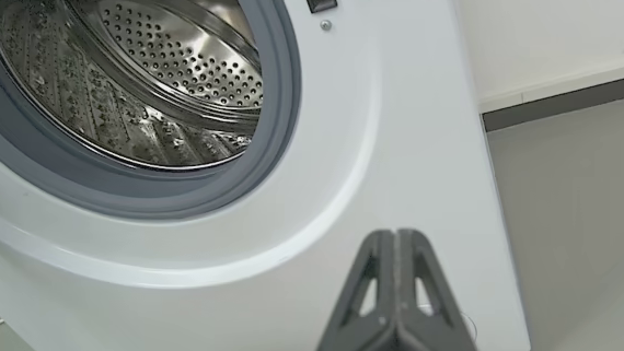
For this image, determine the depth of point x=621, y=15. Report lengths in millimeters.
927 millimeters
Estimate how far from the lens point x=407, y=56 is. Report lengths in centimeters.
42.9 centimeters
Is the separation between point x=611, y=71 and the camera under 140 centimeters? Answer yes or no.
yes
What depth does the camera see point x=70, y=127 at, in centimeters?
65.1 centimeters
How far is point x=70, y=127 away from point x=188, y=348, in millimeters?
292 millimeters
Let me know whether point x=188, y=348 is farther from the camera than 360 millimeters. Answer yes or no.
yes
